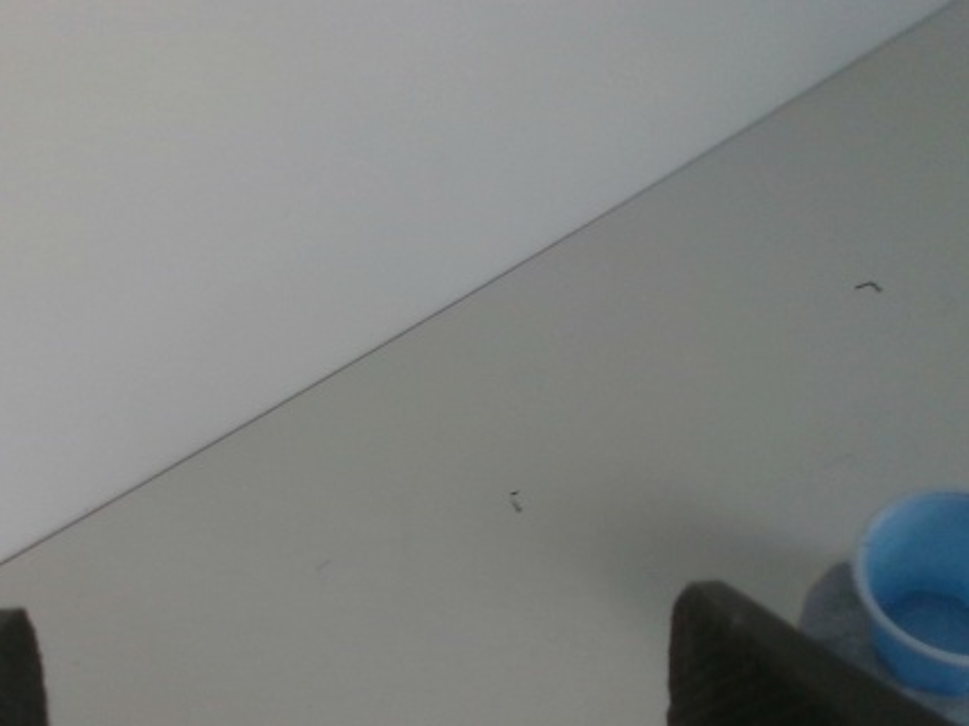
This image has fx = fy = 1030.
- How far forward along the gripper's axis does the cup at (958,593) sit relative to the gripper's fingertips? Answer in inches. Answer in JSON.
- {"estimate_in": 11.3}
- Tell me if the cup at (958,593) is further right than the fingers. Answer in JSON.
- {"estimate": true}
